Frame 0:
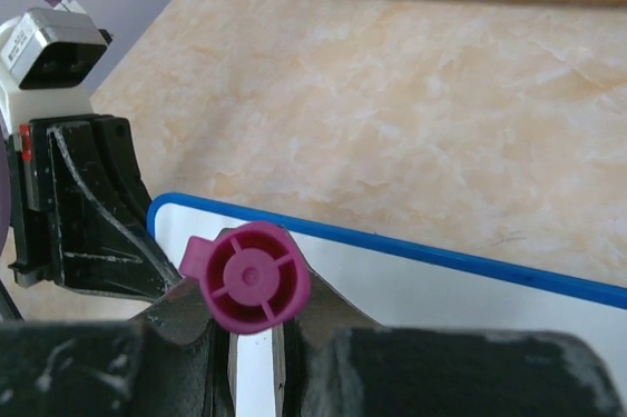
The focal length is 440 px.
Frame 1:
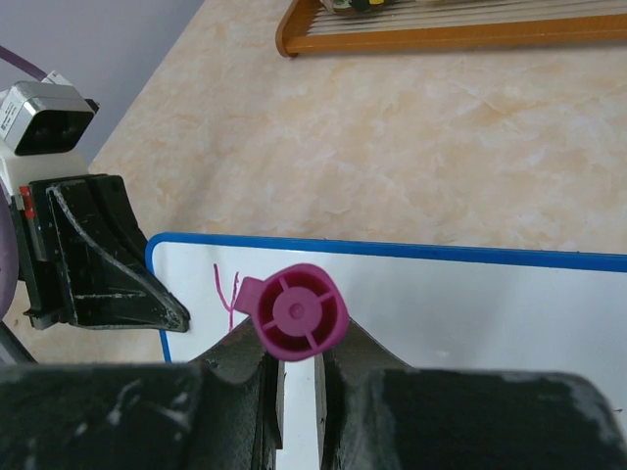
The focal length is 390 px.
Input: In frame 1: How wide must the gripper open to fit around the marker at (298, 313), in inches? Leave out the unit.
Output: 0.7
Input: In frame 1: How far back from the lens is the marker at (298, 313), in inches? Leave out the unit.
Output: 2.9
